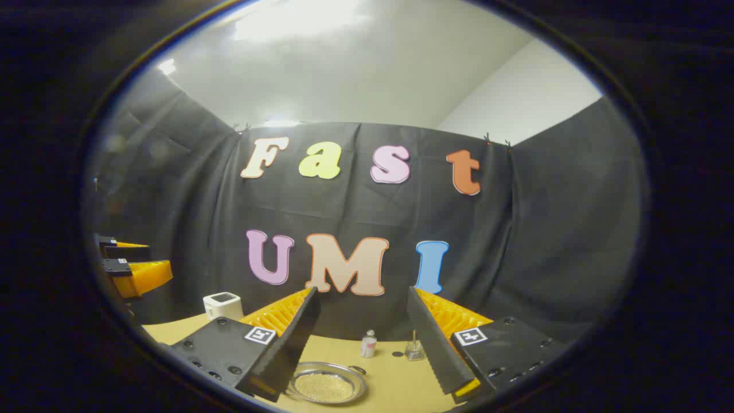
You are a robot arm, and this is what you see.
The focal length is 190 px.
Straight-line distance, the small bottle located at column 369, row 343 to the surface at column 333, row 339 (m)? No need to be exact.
Estimated: 0.29 m.
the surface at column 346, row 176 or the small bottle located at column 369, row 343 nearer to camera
Closer: the small bottle located at column 369, row 343
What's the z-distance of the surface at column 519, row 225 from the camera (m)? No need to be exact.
I'd estimate 0.76 m.
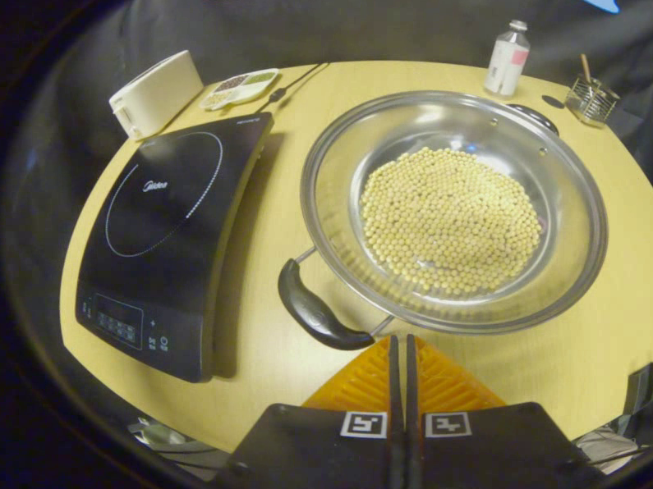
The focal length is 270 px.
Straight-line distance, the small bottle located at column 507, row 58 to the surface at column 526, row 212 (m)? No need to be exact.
Estimated: 0.33 m.
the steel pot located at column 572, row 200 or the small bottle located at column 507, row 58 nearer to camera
Closer: the steel pot
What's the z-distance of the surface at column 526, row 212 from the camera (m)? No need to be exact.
I'd estimate 0.21 m.
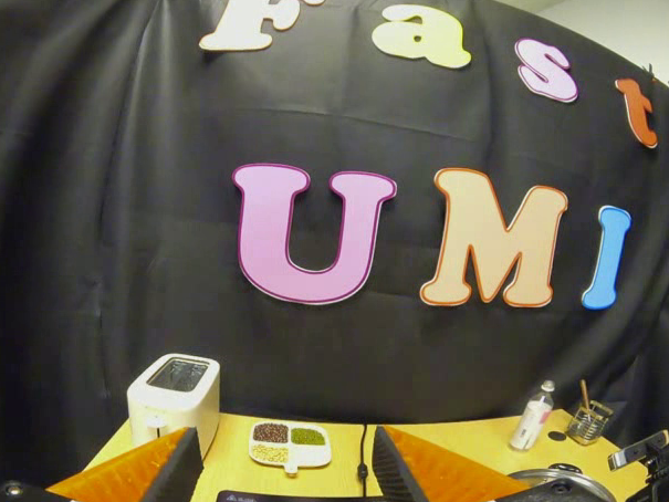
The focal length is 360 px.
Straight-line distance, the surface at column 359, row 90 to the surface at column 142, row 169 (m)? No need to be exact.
Estimated: 0.50 m.
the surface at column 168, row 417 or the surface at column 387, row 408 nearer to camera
Closer: the surface at column 168, row 417
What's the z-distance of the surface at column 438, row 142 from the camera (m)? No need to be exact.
I'd estimate 0.68 m.
